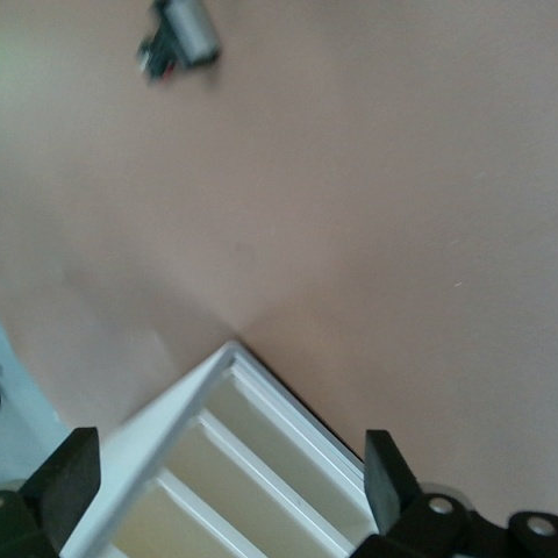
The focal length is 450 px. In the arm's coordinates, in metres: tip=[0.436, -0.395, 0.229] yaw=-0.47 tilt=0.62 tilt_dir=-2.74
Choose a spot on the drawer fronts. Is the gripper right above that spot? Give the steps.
Drawer fronts: pixel (235, 466)
Spot straight below the gripper: (374, 216)
Offset right in the image ≈ -0.087 m
Offset up in the image ≈ -0.237 m
Image right, in the arm's axes = (cos(yaw), sin(yaw)) = (cos(-0.47), sin(-0.47)) = (0.892, -0.453)
Image up, in the arm's axes = (-sin(yaw), cos(yaw)) = (0.453, 0.892)
Move = offset right × image right + offset up × image up = -0.087 × (0.892, -0.453) + (-0.237) × (0.453, 0.892) = (-0.185, -0.172) m
New position = tip + move = (0.436, -0.395) + (-0.185, -0.172) = (0.251, -0.567) m
Distance to move = √((-0.185)² + (-0.172)²) = 0.253 m
Lined up (within 0.02 m)? 0.253 ≥ 0.02, so no
